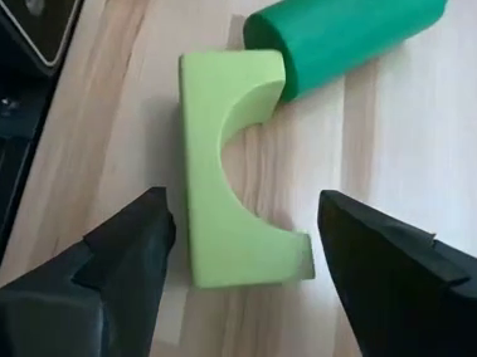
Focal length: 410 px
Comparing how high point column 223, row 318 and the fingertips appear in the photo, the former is lower.
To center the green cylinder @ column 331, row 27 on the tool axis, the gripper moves 2.6 cm right and 4.4 cm up.
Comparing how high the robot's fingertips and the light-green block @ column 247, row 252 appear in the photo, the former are higher.
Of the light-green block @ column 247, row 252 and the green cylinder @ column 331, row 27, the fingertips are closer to the light-green block.
